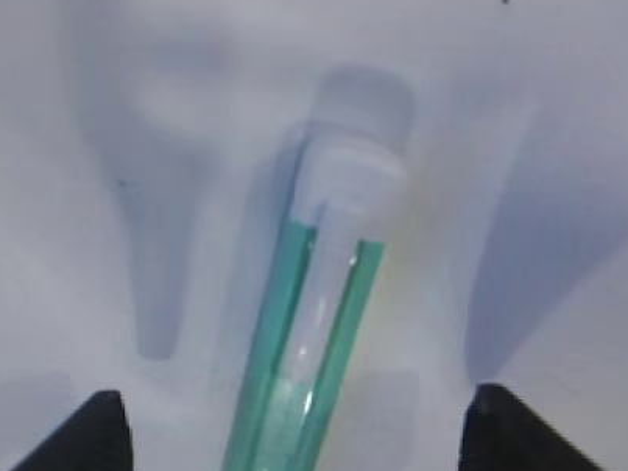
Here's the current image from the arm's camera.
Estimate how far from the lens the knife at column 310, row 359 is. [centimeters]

11.5 cm

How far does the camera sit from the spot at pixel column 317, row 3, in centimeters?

10.8 cm

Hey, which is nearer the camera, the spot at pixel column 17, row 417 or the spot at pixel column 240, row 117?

the spot at pixel column 240, row 117

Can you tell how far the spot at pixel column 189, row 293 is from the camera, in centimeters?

12.7 cm

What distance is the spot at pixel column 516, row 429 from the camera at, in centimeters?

10.0 cm

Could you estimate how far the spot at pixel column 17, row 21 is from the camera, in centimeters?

11.1 cm

